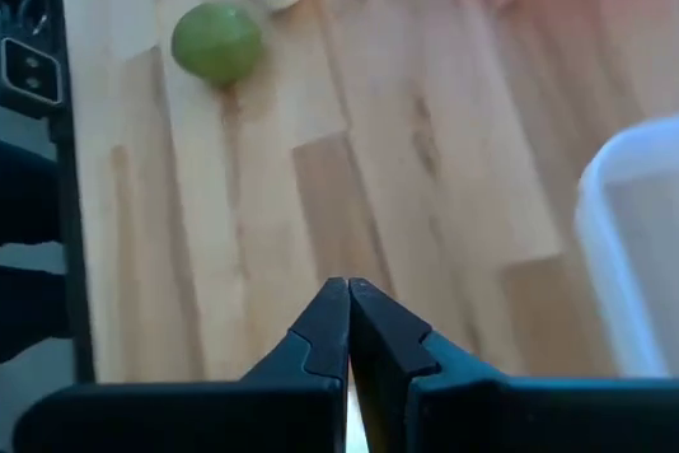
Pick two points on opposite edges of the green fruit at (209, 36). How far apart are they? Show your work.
Real size ~ 5.4 cm
Edges: (178, 21), (257, 61)
Size in pixels = sqrt((257 - 178)**2 + (61 - 21)**2) = 89 px
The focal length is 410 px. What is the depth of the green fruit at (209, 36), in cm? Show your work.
Distance = focal length * real size / size in pixels = 410 * 5.4 / 89 = 24.9 cm
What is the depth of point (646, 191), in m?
0.197
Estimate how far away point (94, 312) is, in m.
0.308
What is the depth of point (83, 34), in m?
0.349
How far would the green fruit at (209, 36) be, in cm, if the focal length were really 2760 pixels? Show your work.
Distance = focal length * real size / size in pixels = 2760 * 5.4 / 89 = 167.5 cm
